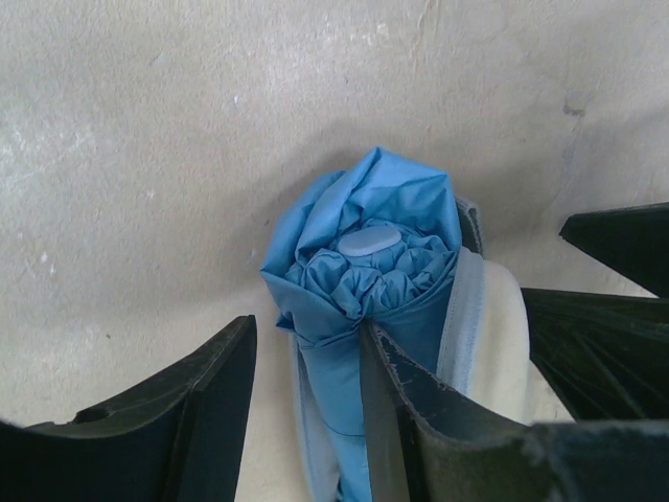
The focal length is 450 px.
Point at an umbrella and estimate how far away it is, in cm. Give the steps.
Location: (359, 264)
Opposite edges: (326, 425), (383, 149)
Span in the image = sqrt((383 - 326)^2 + (425 - 149)^2) = 282 px
Real span ≈ 9.8 cm
Depth = focal length * real span / span in the image = 450 * 9.8 / 282 = 15.6 cm
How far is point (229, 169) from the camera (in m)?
0.167
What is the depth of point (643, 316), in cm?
13.1
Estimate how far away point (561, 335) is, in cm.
14.5
